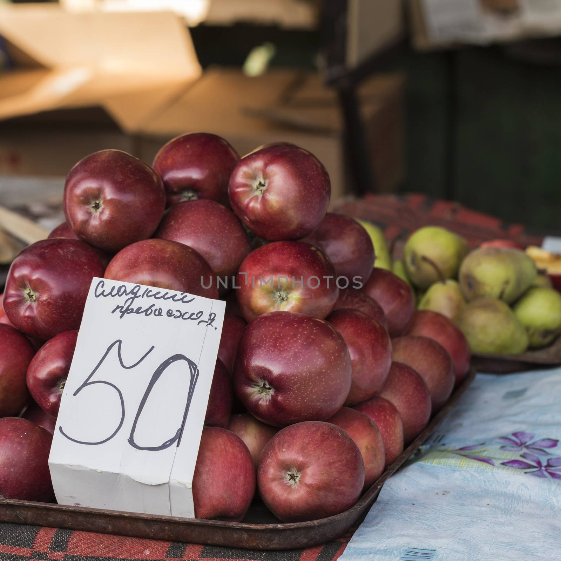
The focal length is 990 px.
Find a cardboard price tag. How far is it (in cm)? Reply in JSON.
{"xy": [136, 399], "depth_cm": 66.3}
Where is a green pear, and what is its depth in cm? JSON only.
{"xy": [496, 274], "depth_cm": 104.5}
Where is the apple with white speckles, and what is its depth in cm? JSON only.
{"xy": [291, 369], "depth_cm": 67.6}
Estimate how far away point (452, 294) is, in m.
1.056
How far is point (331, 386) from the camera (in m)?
0.685
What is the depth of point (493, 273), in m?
1.046
